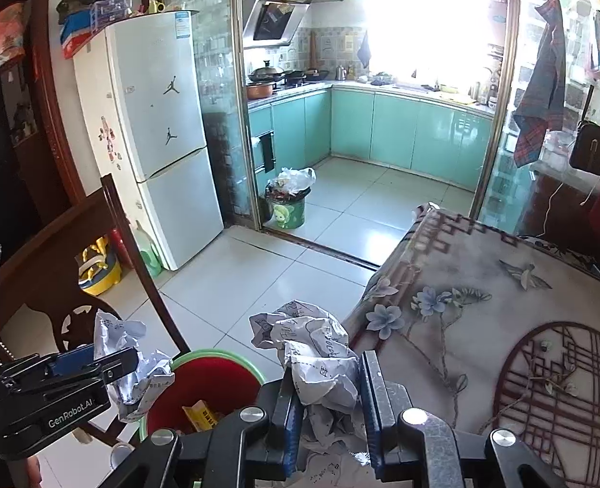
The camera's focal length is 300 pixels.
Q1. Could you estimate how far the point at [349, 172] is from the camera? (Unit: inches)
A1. 101.4 in

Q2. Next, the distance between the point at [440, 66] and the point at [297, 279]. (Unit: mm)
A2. 2394 mm

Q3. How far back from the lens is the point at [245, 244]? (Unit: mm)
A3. 1823 mm

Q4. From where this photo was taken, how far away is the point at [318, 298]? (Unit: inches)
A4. 56.2 in

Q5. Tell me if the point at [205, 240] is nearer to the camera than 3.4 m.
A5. yes

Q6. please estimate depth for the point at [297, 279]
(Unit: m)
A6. 1.551 m

